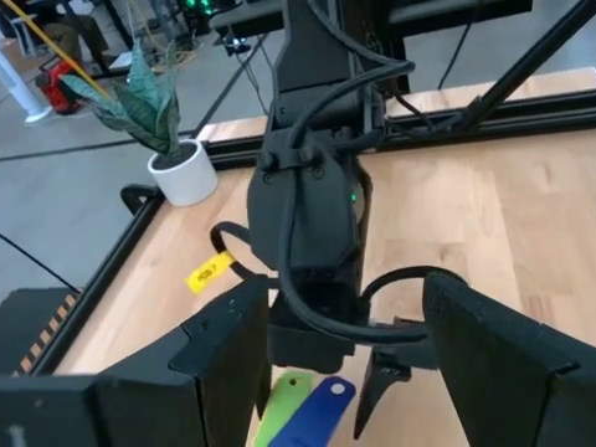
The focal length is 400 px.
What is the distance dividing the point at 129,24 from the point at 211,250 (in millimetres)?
4929

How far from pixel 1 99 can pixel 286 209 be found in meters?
6.121

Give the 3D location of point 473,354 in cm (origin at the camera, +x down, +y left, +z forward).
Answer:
(2.6, -3.5, 7.8)

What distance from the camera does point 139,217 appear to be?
0.688 meters

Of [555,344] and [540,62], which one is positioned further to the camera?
[540,62]

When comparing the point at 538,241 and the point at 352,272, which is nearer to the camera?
the point at 352,272

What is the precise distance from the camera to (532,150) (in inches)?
22.03

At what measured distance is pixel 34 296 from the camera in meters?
2.069

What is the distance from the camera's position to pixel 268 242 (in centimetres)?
22.3

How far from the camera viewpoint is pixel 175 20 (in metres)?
4.825

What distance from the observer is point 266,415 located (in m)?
0.323

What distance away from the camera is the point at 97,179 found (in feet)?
9.614

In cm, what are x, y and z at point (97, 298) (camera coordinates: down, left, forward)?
(10.8, 28.6, 58.0)

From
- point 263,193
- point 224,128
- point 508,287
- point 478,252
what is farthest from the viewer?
point 224,128

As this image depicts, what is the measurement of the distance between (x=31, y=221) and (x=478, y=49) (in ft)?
10.545

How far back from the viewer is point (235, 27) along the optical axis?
1.029 m

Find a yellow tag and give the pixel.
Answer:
(207, 273)

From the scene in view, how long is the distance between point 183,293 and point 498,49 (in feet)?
9.180
